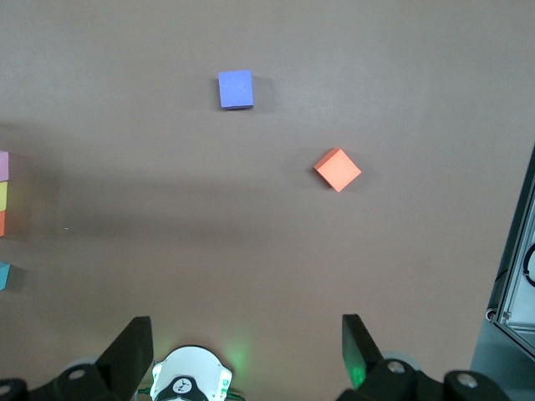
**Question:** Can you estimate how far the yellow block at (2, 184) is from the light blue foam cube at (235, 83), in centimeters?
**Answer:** 53

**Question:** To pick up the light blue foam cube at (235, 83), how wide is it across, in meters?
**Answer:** 0.06

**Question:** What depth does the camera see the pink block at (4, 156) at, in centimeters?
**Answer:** 65

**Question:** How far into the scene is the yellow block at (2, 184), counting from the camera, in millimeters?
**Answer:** 661

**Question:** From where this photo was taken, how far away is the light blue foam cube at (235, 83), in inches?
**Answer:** 23

